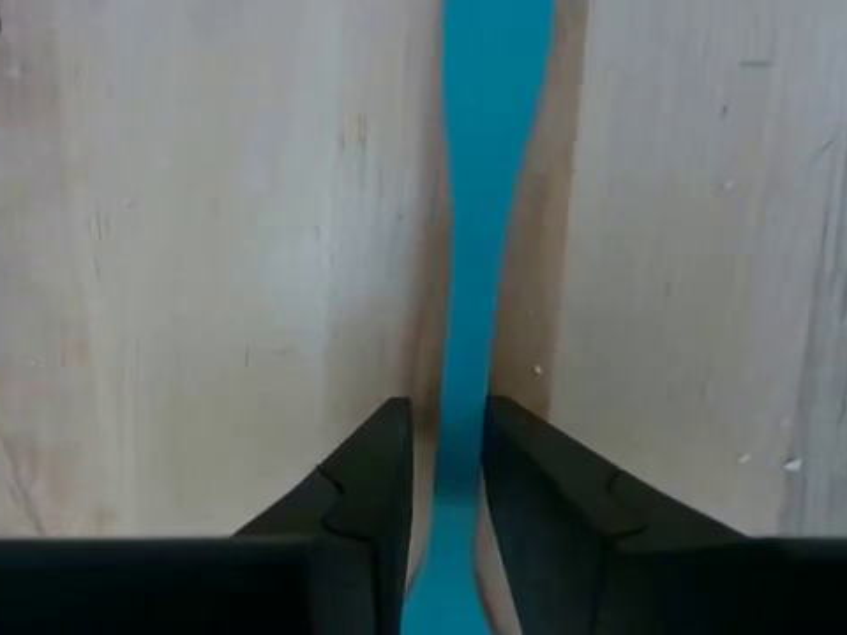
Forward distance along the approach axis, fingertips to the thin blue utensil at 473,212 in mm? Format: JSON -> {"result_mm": 6}
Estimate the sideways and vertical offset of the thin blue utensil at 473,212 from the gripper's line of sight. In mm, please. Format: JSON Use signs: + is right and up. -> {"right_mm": 3, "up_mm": 39}
